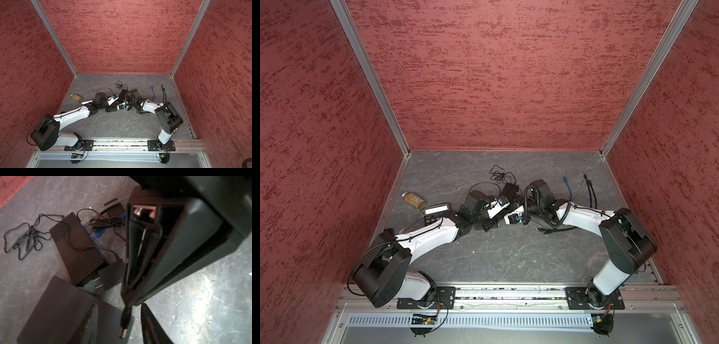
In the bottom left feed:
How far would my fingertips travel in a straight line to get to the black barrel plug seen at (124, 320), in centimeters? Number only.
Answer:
0.9
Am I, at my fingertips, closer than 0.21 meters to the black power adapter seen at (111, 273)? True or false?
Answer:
true
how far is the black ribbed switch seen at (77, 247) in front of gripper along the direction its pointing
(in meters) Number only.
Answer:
0.129
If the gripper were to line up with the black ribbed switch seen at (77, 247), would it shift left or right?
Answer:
left
